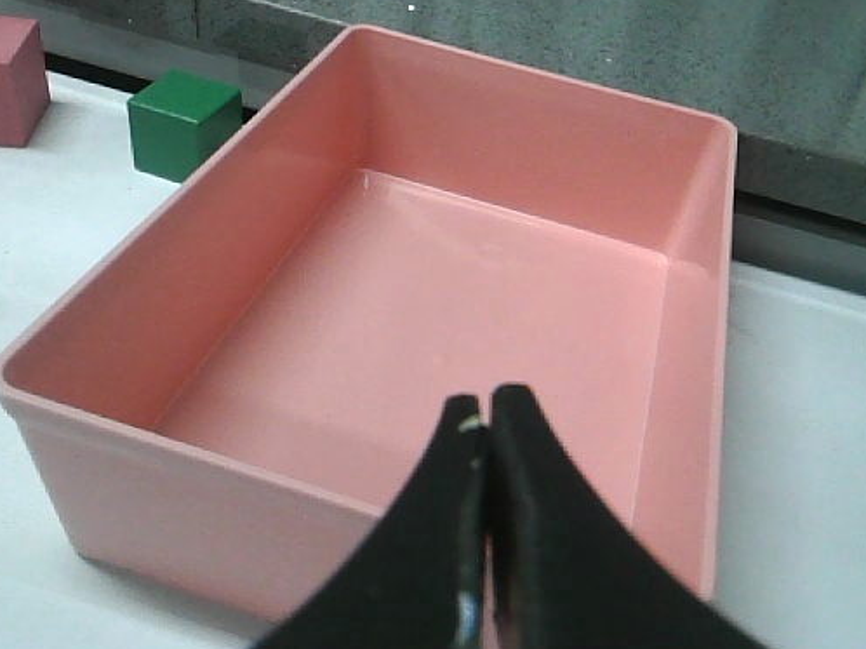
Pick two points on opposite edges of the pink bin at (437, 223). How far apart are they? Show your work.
Real span ≈ 25.2 cm
Edge pixels: (50, 309), (723, 342)
Span in the image = √((723 - 50)² + (342 - 309)²) = 674 px
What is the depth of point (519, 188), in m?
0.547
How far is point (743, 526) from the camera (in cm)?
39.6
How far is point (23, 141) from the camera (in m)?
0.538
